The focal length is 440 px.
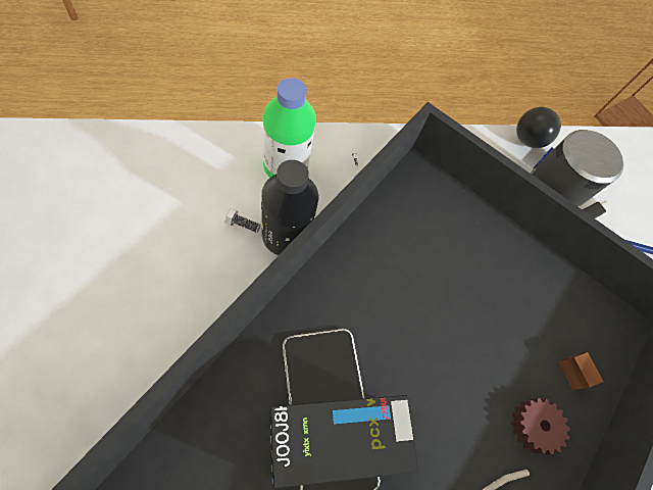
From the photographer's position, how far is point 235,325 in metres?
0.430

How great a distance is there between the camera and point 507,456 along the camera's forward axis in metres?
0.461

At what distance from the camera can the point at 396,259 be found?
0.536 m

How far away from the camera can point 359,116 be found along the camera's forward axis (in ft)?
5.802

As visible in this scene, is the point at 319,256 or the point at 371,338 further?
the point at 319,256

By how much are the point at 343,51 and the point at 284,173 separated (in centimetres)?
168.3

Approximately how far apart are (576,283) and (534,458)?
0.730 ft

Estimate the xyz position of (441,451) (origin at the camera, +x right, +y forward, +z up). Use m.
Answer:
(0.119, 0.455, -0.214)

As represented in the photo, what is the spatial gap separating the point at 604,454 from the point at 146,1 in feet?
7.091

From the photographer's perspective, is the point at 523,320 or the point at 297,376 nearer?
the point at 297,376

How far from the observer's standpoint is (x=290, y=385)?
0.453 m

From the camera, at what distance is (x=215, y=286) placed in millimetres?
496

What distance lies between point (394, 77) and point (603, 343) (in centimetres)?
159.2

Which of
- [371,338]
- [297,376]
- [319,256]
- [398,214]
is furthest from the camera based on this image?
[398,214]

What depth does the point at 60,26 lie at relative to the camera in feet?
5.755

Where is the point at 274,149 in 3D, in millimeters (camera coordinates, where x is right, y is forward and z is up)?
(-59, 501, 109)

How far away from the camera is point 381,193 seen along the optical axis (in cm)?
57.1

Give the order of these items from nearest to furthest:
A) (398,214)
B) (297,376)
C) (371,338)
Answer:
(297,376) → (371,338) → (398,214)

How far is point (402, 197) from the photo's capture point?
0.573 meters

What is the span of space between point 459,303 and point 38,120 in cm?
56.8

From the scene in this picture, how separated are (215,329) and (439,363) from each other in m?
0.250

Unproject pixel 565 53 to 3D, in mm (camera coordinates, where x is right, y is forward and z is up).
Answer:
(1137, 2086, 909)
